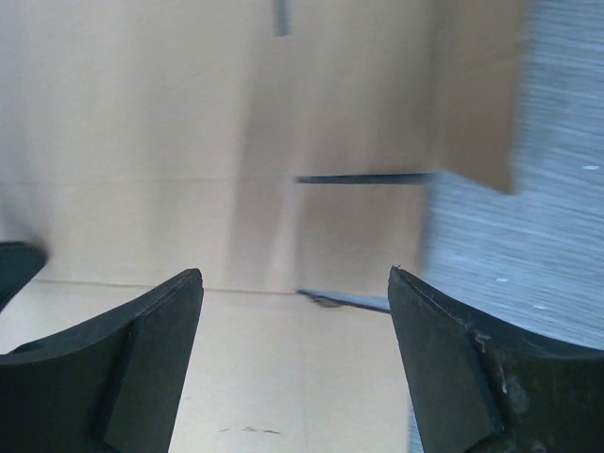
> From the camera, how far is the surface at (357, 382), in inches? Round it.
Approximately 8 inches.
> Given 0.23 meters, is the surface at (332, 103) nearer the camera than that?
yes
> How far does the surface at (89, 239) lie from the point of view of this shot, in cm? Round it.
I'd say 21 centimeters.
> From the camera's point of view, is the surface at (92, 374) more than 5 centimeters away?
yes
